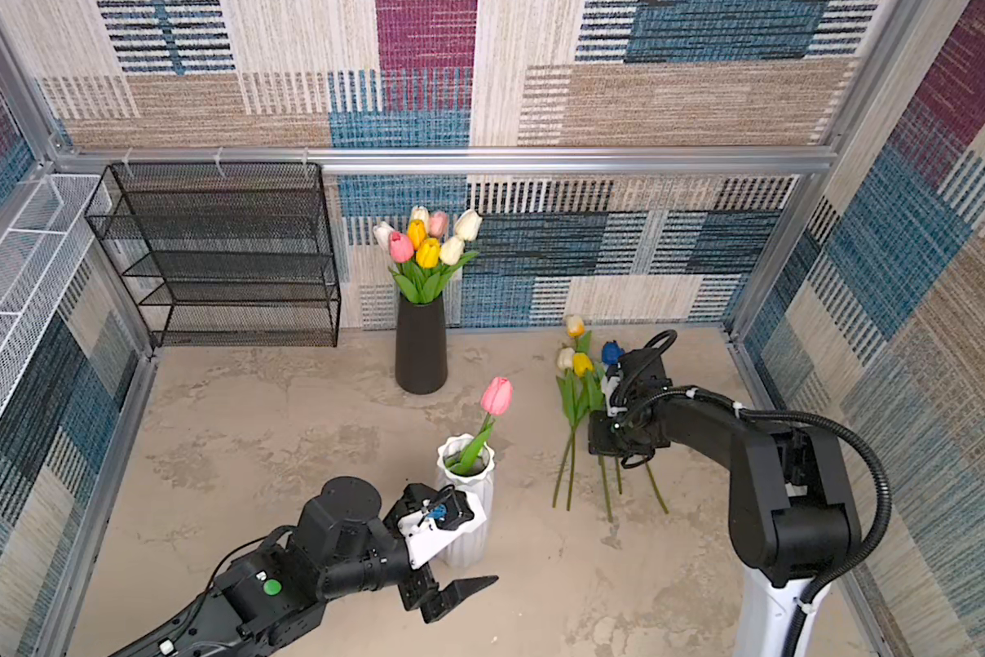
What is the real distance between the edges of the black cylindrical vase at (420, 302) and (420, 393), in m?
0.197
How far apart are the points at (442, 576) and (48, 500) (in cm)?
60.3
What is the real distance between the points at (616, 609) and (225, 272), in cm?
88.6
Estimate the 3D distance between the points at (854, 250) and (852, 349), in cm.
15.2
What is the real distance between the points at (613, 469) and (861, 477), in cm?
36.5
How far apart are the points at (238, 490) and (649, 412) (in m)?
0.647
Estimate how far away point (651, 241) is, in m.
1.143
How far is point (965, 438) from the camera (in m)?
0.764
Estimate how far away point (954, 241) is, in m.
0.770
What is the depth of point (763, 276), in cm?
117.9
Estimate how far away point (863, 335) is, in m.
0.938
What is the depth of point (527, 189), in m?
1.053
